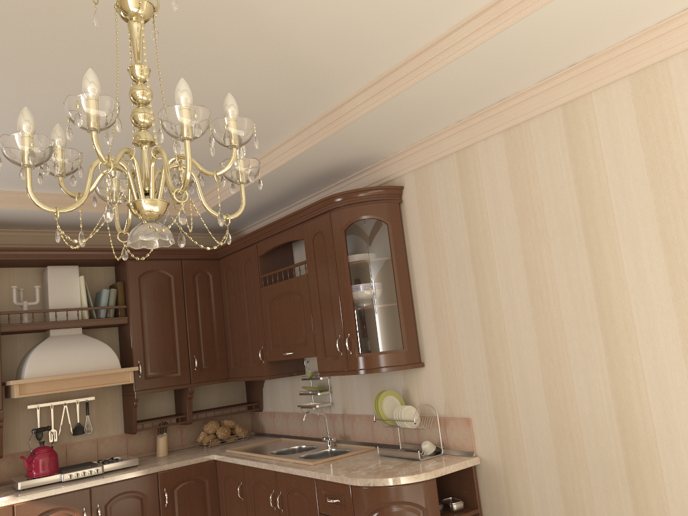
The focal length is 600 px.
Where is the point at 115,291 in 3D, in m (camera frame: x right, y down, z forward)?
(-1.61, 0.24, 4.21)

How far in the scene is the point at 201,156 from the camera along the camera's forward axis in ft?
11.0

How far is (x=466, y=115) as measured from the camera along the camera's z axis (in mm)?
2933

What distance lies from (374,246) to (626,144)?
1.41 m

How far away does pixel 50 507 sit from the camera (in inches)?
134

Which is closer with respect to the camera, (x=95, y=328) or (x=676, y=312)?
(x=676, y=312)

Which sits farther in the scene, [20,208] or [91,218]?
[91,218]

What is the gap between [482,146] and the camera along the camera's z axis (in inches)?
116

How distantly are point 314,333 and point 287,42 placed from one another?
1.85 m

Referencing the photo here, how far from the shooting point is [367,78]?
2631mm

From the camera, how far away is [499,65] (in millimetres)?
2424

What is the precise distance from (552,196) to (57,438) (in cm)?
351

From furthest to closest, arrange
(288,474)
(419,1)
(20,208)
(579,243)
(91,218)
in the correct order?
(91,218) → (20,208) → (288,474) → (579,243) → (419,1)

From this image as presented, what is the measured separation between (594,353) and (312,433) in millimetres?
2240

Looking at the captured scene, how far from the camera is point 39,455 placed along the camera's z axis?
11.8 ft

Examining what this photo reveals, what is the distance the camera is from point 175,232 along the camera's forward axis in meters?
4.75

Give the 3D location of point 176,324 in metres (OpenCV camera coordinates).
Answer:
(-1.23, 0.49, 4.36)

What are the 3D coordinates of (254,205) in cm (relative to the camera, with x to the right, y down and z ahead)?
(-63, -37, 420)

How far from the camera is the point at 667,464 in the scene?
2.25 m

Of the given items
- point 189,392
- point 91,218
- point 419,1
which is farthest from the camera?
point 189,392

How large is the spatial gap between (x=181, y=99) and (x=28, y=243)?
3.55m

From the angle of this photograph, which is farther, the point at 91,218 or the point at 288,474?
the point at 91,218

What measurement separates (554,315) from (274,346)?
198 cm
